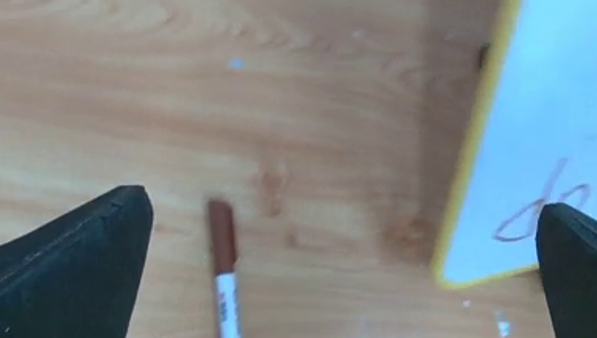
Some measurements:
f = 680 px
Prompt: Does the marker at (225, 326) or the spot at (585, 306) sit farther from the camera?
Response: Farther: the marker at (225, 326)

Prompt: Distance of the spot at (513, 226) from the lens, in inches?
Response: The camera is 14.1 inches from the spot at (513, 226).

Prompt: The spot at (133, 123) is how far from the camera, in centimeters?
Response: Roughly 39.2 centimeters from the viewpoint.

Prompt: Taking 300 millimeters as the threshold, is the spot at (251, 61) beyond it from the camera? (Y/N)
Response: Y

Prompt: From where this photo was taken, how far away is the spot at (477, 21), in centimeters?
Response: Looks like 44.9 centimeters.

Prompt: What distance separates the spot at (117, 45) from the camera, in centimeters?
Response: The camera is 39.7 centimeters from the spot at (117, 45).

